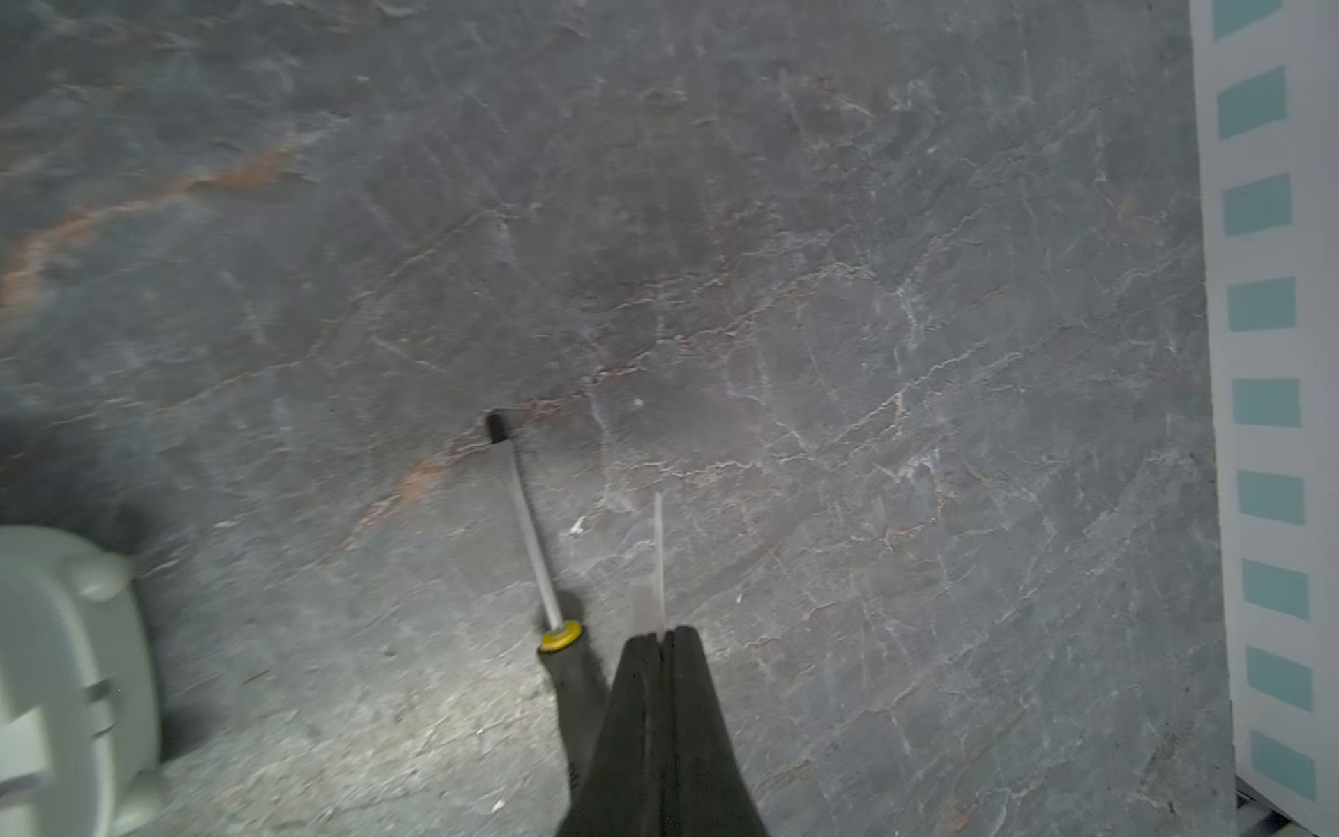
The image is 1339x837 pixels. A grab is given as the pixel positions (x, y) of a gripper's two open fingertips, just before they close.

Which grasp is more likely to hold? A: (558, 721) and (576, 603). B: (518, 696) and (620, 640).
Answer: B

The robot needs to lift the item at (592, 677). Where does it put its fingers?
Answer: [[512, 688], [619, 638]]

